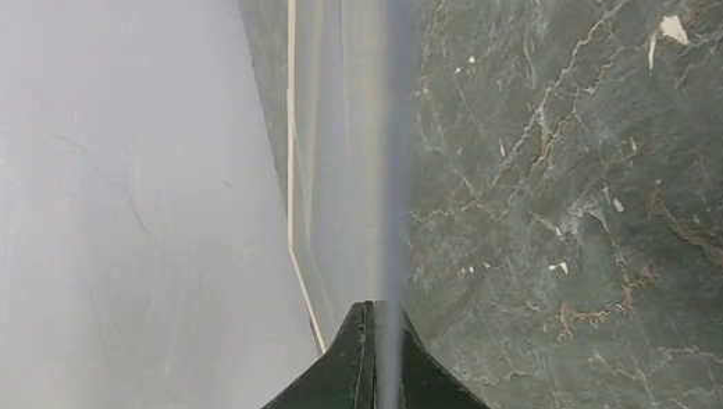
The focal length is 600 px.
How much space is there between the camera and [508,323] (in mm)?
207

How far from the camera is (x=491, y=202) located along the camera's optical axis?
20.3cm

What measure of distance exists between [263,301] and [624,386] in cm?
55.3

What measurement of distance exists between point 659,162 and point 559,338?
0.228ft

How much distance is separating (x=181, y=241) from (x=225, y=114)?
0.497ft

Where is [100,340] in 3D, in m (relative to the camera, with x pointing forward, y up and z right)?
(0.626, -0.142, -0.271)

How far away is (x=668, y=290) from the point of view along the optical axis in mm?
132

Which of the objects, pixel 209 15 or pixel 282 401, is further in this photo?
pixel 209 15

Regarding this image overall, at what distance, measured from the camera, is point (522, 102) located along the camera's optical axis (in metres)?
0.18

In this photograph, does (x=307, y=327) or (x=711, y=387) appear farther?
(x=307, y=327)

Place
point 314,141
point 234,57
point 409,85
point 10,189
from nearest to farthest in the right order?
point 409,85
point 314,141
point 10,189
point 234,57

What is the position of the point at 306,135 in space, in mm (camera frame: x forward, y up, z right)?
(455, 51, -40)

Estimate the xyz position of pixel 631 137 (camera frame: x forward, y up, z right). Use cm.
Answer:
(13.6, 1.5, 6.2)

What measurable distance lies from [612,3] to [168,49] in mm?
632

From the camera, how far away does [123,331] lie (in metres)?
0.63

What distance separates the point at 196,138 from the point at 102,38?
0.15 metres

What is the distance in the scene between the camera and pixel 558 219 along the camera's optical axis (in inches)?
6.63

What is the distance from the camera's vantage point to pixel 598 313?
0.517 ft

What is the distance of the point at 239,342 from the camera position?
2.156 ft

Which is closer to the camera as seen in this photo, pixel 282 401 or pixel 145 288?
pixel 282 401

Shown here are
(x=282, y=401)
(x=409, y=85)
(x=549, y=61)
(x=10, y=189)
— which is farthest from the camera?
(x=10, y=189)

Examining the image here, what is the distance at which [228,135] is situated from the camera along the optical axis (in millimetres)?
691

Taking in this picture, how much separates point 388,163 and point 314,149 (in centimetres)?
15.1
